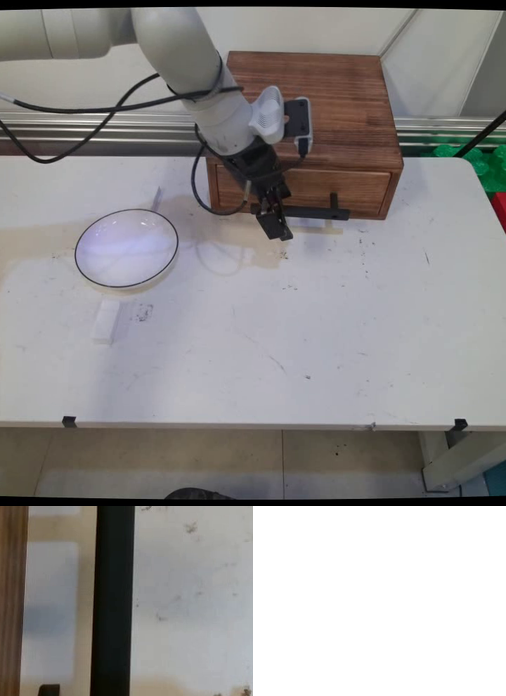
1. Which object lies further away from the lens, pixel (x=36, y=538) or the drawer handle at (x=112, y=592)?
A) pixel (x=36, y=538) B) the drawer handle at (x=112, y=592)
A)
2. What's the as-the-crow-flies distance from pixel (x=21, y=646) to the drawer handle at (x=112, y=592)?
A) 93 mm B) 143 mm
A)
3. need distance pixel (x=166, y=659) to pixel (x=14, y=555)
A) 52 mm B) 90 mm
B)
4. Where along the depth axis is pixel (x=11, y=556), counting from the camera?
A) 149 mm B) 251 mm
B)
5. Does pixel (x=17, y=685) lie beyond 700 mm of the camera?
A) Yes B) No
B)
